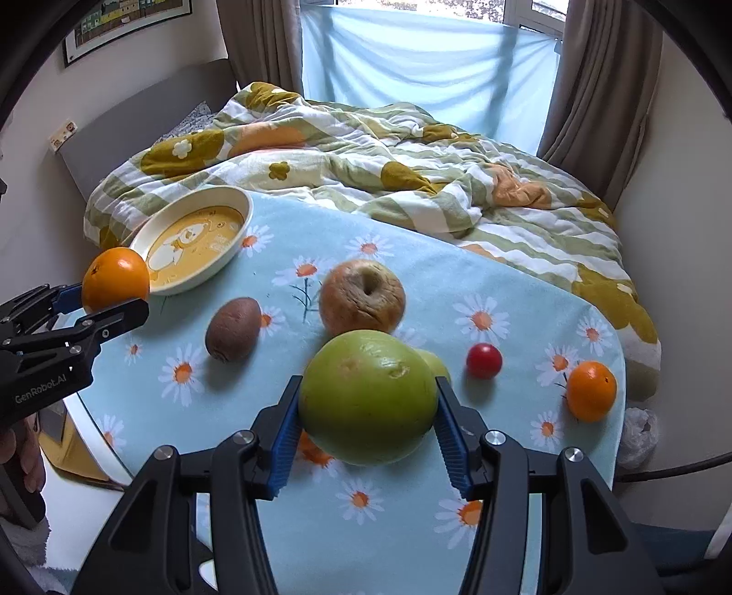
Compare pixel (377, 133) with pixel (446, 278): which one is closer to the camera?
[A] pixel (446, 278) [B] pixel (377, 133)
A

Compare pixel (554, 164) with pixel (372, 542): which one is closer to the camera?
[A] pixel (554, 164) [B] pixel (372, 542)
B

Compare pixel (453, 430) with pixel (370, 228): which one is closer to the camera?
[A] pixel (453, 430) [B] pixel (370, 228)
A

